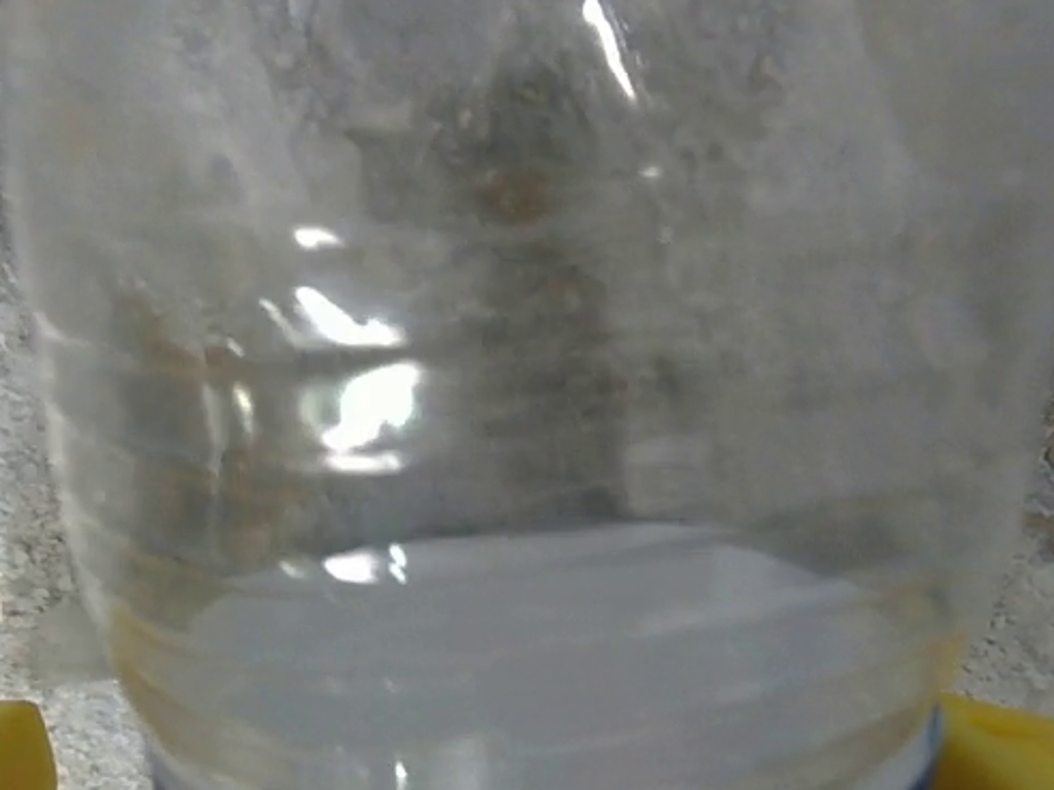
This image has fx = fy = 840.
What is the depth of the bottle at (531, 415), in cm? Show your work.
True span ~ 11.6 cm
Endpoints: (48, 415), (1040, 415)
Apparent span = 1040 - 48 = 992 px
Depth = focal length * true span / apparent span = 840 * 11.6 / 992 = 9.8 cm
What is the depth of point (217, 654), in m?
0.098
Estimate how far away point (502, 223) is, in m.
0.090
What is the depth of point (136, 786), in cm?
10.9
